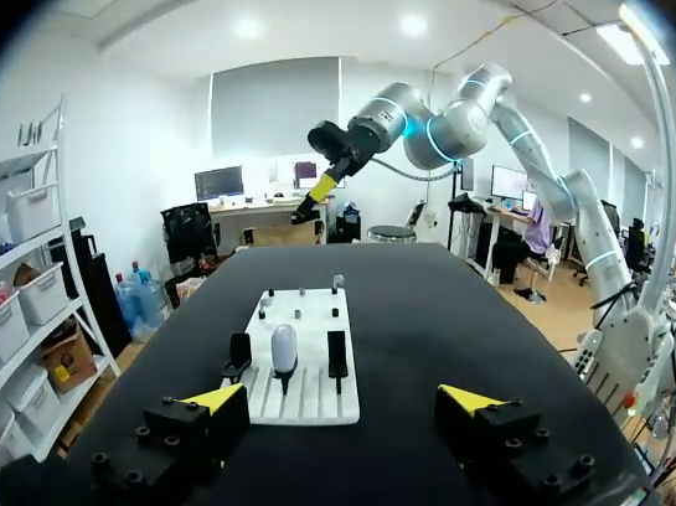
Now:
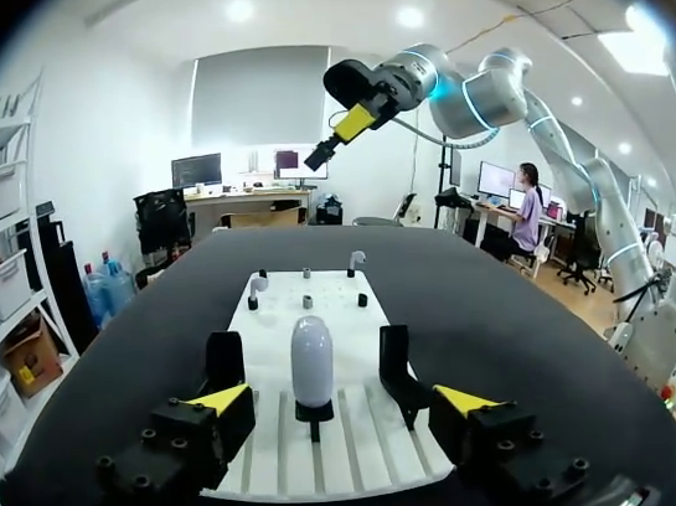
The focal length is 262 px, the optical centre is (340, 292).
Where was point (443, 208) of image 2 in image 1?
[457, 214]
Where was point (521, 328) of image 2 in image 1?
[463, 335]
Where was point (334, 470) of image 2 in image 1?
[290, 410]
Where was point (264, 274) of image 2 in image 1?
[272, 293]
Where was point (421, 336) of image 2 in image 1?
[372, 340]
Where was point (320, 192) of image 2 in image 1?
[339, 201]
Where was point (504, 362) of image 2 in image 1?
[431, 361]
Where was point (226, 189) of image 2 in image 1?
[248, 200]
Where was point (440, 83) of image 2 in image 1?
[410, 123]
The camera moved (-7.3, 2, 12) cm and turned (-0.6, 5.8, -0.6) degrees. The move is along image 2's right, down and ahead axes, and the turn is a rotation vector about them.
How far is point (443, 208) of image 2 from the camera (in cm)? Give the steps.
Match in image 1: (457, 214)
Lens distortion: too large to triangulate
Depth by eye ~ 277.7 cm
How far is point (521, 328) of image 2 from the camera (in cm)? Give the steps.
Match in image 1: (463, 335)
Lens distortion: too large to triangulate
Depth by eye ~ 26.4 cm
